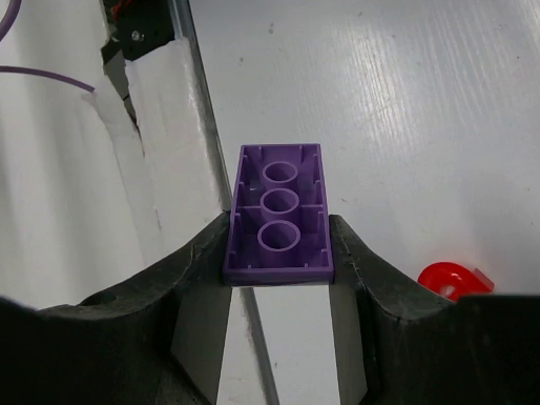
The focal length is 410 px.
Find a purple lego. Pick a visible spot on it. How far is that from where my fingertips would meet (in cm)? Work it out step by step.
Where the fingertips would meet: at (281, 222), depth ≈ 14.9 cm
Purple lego: at (279, 226), depth ≈ 12.7 cm
Forward = object depth - fingertip depth = 12.7 - 14.9 = -2.2 cm
Right of the fingertips ≈ 0.0 cm
Down from the fingertips ≈ -0.2 cm
Total distance = sqrt(forward^2 + right^2 + down^2) = sqrt((-2.2)^2 + 0.0^2 + (-0.2)^2) = 2.2 cm
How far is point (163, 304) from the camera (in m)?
0.072
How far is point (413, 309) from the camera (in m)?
0.067
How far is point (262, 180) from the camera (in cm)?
15.5
